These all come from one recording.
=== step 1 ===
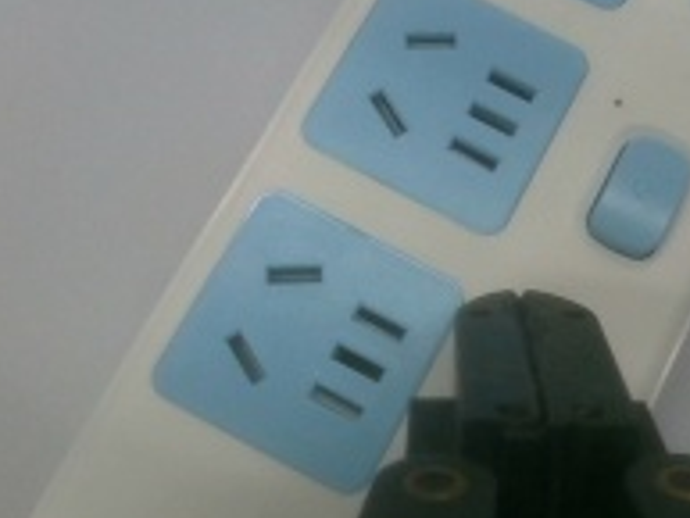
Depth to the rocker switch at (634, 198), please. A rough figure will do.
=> Estimated at 11 cm.
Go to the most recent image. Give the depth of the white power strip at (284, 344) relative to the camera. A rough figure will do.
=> It's about 11 cm away.
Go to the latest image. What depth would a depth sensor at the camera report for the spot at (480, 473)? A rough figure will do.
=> The camera is 7 cm from the spot at (480, 473).
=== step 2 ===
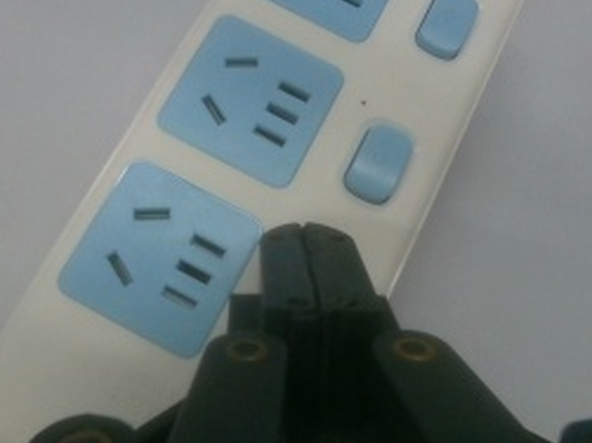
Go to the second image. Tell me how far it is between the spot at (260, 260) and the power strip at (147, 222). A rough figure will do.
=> roughly 3 cm
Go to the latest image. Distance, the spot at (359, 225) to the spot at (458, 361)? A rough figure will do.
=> Somewhere around 5 cm.
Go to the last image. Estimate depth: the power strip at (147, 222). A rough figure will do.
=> The power strip at (147, 222) sits about 11 cm away.
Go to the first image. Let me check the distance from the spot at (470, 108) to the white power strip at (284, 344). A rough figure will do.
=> Looks like 4 cm.
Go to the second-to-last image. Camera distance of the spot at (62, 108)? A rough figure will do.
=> I'd say 15 cm.
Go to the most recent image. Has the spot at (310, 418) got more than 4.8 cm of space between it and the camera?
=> Yes.
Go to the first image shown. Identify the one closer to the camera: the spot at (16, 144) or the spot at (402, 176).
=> Should be the spot at (402, 176).
